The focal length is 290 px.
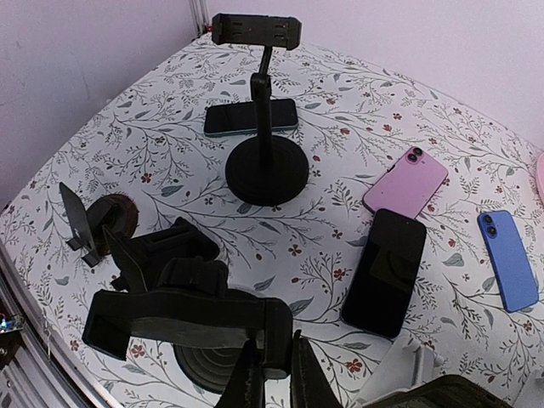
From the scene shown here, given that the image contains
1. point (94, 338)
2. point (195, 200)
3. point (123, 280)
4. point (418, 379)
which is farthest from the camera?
point (195, 200)

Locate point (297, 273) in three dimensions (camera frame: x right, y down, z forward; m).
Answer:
(0.027, 0.079, 0.315)

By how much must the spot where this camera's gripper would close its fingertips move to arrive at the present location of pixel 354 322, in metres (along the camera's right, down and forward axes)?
(0.082, 0.072, 0.182)

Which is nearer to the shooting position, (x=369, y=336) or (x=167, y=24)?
(x=369, y=336)

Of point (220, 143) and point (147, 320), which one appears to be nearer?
point (147, 320)

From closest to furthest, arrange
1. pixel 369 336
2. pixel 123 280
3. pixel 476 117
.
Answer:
pixel 369 336, pixel 123 280, pixel 476 117

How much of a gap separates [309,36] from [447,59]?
29.9 cm

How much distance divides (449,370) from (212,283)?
0.303 metres

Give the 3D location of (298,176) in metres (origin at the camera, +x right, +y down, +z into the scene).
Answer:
(0.033, -0.033, 0.372)

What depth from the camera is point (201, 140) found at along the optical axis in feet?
1.402

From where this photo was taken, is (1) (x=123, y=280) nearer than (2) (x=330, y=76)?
Yes

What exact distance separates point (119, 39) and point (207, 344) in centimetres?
66.2

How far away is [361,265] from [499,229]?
0.736ft

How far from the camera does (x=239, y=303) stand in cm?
8.7

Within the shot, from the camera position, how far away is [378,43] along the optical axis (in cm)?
49.5

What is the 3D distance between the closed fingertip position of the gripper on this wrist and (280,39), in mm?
223

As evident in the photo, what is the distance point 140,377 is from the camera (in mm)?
252

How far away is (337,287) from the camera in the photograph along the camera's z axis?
0.304 meters

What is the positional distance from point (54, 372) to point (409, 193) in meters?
0.517

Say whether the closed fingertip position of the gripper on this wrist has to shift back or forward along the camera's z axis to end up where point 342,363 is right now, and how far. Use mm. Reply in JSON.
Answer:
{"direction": "forward", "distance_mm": 167}

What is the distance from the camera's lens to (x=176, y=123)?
17.77 inches

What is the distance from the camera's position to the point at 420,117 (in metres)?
0.447

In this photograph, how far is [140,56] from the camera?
1.920ft

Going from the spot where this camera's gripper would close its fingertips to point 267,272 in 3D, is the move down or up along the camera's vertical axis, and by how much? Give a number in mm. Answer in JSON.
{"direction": "down", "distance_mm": 26}

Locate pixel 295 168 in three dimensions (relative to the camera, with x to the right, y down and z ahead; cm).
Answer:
(2.9, -4.4, 37.6)

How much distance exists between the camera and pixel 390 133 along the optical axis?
42.6 cm

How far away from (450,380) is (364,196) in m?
0.259
